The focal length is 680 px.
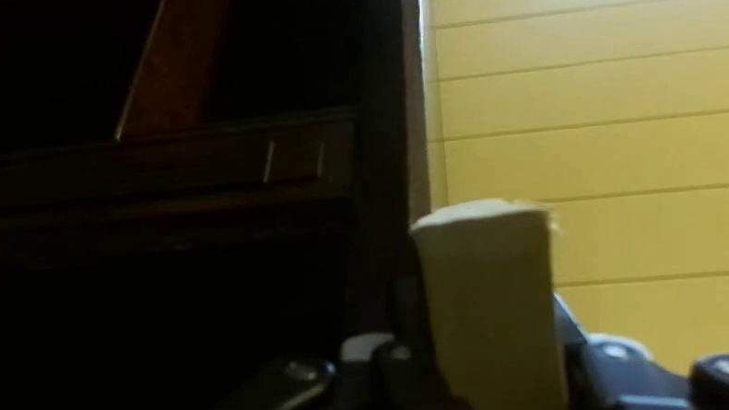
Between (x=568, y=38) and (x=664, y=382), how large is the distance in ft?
2.107

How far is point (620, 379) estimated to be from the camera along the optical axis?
116 millimetres

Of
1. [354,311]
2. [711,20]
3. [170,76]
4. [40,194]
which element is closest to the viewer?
[354,311]

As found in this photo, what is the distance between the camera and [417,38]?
0.265 meters

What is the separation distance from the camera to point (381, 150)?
0.231 meters

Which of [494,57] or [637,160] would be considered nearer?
[637,160]

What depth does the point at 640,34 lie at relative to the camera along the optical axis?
27.19 inches

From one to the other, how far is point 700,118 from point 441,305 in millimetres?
569

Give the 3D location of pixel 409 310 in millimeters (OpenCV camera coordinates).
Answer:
(10, 23, 144)

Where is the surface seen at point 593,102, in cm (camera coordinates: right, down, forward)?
(21.4, -9.5, 64.4)

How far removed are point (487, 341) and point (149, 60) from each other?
0.758 feet

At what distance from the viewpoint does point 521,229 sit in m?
0.127

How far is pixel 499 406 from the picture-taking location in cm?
12.6

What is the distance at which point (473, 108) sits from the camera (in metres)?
0.666

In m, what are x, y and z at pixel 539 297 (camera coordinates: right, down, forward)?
(0.033, 0.017, 0.127)

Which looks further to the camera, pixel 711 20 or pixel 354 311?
pixel 711 20

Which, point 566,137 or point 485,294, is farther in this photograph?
point 566,137

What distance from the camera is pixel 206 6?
0.377 metres

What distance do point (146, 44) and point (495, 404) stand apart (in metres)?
0.242

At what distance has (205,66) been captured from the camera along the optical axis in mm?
364

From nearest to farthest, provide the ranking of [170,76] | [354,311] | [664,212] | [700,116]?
[354,311] → [170,76] → [664,212] → [700,116]

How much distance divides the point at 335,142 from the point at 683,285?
37.6cm

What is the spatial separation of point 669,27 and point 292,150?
1.893 ft
